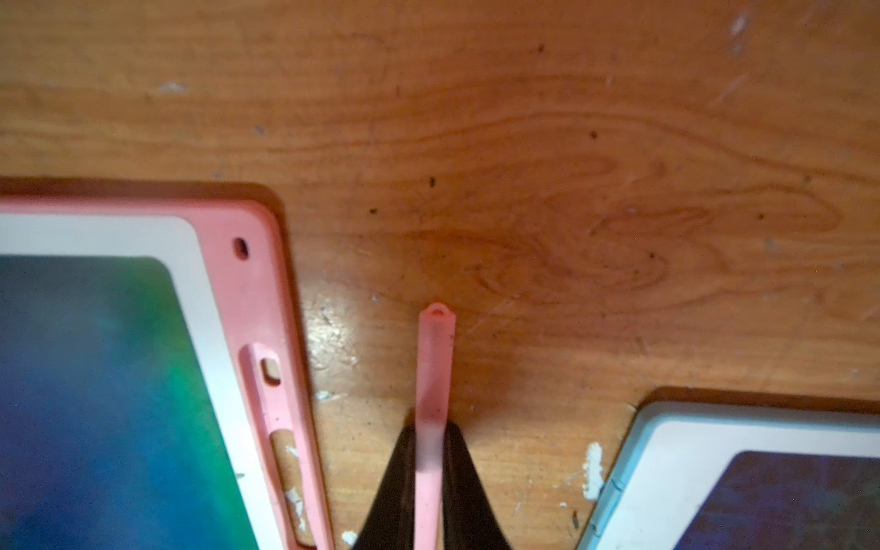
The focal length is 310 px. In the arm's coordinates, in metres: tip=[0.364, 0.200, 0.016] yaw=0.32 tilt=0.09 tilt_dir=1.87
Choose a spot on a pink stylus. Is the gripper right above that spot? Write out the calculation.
Pink stylus: pixel (435, 319)
Going straight down, the gripper lands at: (434, 446)
Error right in the picture ≈ 0.001 m
Error up in the picture ≈ 0.043 m
Picture right, in the arm's axes = (cos(yaw), sin(yaw)) = (cos(0.32), sin(0.32)) = (0.949, 0.315)
Picture up, in the arm's axes = (-sin(yaw), cos(yaw)) = (-0.315, 0.949)
Move = error right · picture right + error up · picture up = 0.001 · (0.949, 0.315) + 0.043 · (-0.315, 0.949) = (-0.013, 0.041) m
Goal = tip + move = (0.364, 0.200) + (-0.013, 0.041) = (0.351, 0.241) m
Length of the move = √((-0.013)² + 0.041²) = 0.043 m
Lined up (within 0.02 m)? 0.043 ≥ 0.02, so no
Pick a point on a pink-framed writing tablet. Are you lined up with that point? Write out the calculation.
Pink-framed writing tablet: pixel (157, 399)
Going straight down, the gripper lands at: (434, 446)
Error right in the picture ≈ -0.078 m
Error up in the picture ≈ 0.019 m
Picture right, in the arm's axes = (cos(yaw), sin(yaw)) = (cos(0.32), sin(0.32)) = (0.949, 0.315)
Picture up, in the arm's axes = (-sin(yaw), cos(yaw)) = (-0.315, 0.949)
Move = error right · picture right + error up · picture up = -0.078 · (0.949, 0.315) + 0.019 · (-0.315, 0.949) = (-0.080, -0.007) m
Goal = tip + move = (0.364, 0.200) + (-0.080, -0.007) = (0.284, 0.193) m
Length of the move = √((-0.080)² + (-0.007)²) = 0.080 m
Lined up (within 0.02 m)? 0.080 ≥ 0.02, so no
